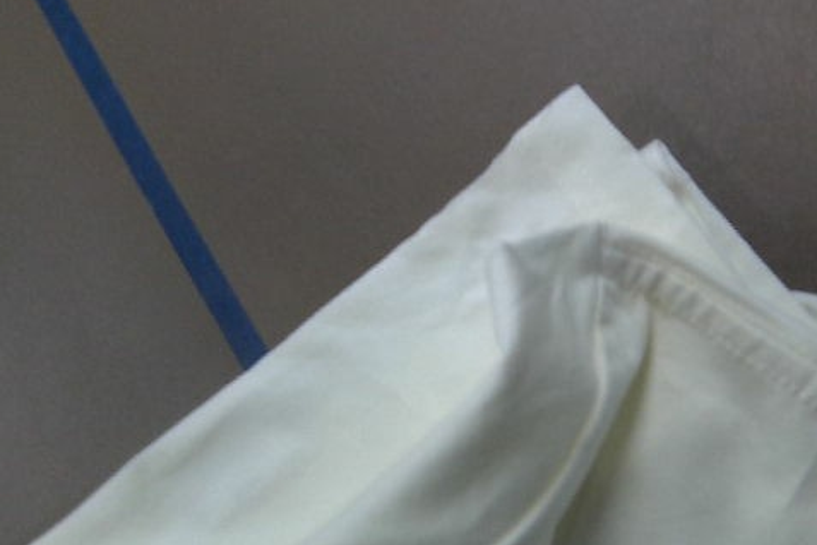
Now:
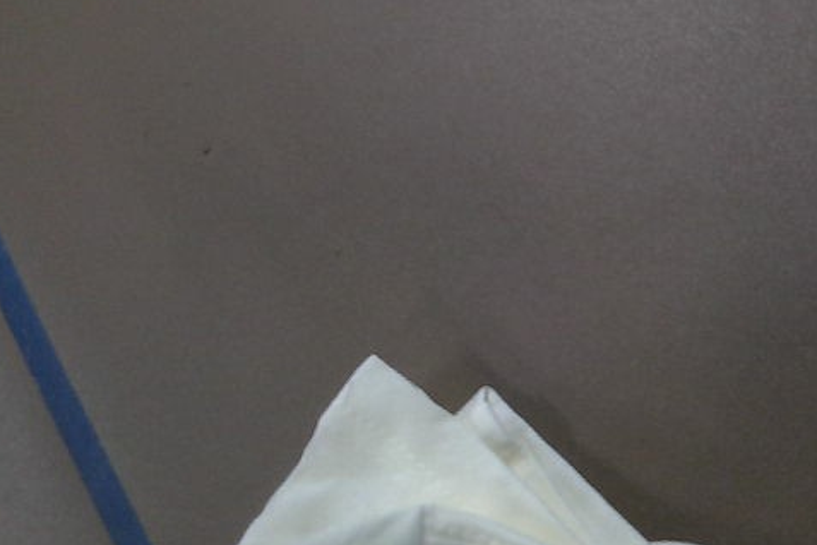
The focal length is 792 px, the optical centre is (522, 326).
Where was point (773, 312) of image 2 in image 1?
out of view
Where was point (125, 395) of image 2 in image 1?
[233, 214]
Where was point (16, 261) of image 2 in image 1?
[125, 101]
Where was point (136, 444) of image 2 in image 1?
[245, 257]
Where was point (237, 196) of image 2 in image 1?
[331, 30]
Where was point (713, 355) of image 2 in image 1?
[771, 148]
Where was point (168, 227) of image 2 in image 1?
[268, 62]
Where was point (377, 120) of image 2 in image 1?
out of view
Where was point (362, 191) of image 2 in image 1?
[448, 19]
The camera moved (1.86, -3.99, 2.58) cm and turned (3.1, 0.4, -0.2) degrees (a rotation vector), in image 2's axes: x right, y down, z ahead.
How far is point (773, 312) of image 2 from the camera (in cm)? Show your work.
Same point in image 1: out of view, so can't triangulate
Estimated depth ~ 17.1 cm
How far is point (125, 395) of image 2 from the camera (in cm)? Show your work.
Same point in image 1: (233, 214)
Lens distortion: small
Corrected for the turn = (233, 214) rotated by (-3.1, -0.4, 0.2) degrees = (229, 256)
Parallax in y = 256 - 395 = -139 px
Pixels from centre = 256 - 326 = -70 px
Depth = (focal length * move down - pixels from centre * move ahead) / parallax = (792 * (-3.99) - (-70) * 2.58) / (-139) = (-3160.08 - (-180.6)) / (-139) = -2979.48 / (-139) = 21.4 cm
